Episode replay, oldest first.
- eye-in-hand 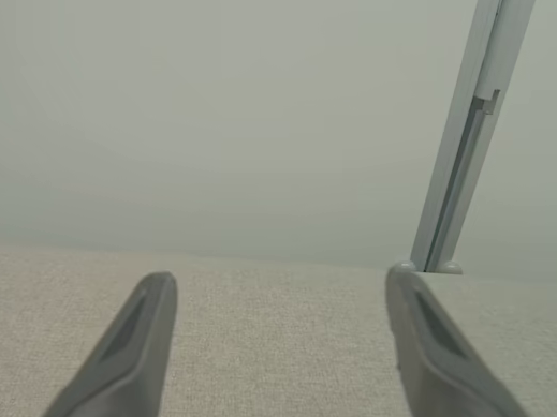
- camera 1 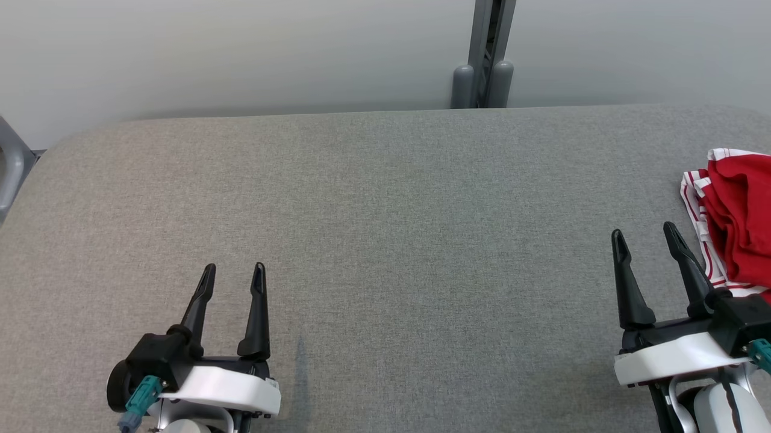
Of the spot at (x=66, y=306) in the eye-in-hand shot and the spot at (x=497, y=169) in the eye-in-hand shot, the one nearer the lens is the spot at (x=66, y=306) in the eye-in-hand shot.
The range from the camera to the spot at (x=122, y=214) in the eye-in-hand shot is 72.0 cm.
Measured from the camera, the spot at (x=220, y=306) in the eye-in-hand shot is 37.8 cm away.
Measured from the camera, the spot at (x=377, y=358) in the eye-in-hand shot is 33.5 cm away.
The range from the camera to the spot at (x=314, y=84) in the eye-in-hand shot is 68.9 cm.
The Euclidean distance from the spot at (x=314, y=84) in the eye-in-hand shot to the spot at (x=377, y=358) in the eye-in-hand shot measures 43.7 cm.
